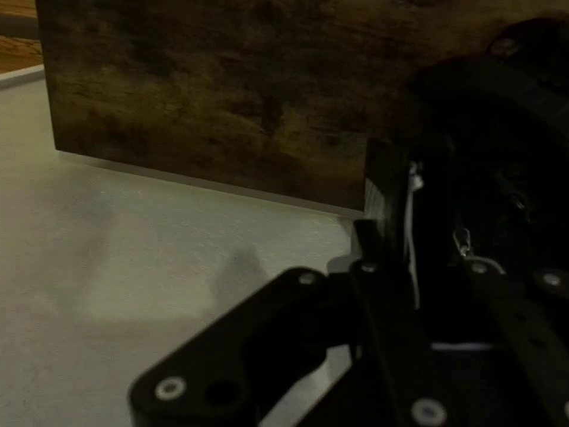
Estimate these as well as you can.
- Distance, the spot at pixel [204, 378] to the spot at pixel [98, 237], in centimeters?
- Around 47.2 cm.
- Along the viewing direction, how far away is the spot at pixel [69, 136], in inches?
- Estimated at 24.5 in.
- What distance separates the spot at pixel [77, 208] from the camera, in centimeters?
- Roughly 56.5 cm.
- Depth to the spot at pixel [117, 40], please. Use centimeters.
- 54.6 cm from the camera.
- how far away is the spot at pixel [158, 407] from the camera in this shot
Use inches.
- Looks like 3.1 in.
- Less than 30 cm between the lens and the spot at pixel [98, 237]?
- No
